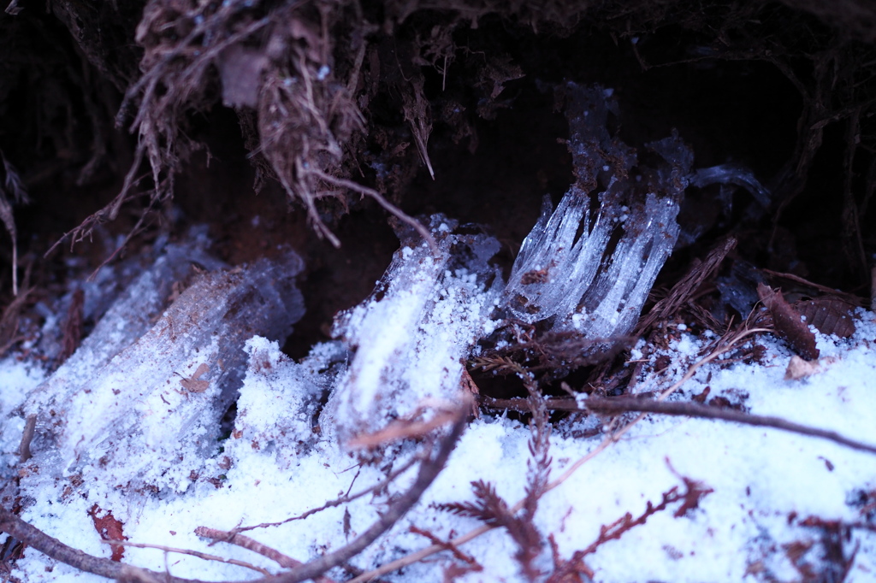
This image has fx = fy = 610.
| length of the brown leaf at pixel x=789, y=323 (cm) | 2.6 |
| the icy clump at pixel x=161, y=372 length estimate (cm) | 11.5 |
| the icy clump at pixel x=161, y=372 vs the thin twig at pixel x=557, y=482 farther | icy clump |
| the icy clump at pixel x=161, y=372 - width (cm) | 5.3 |
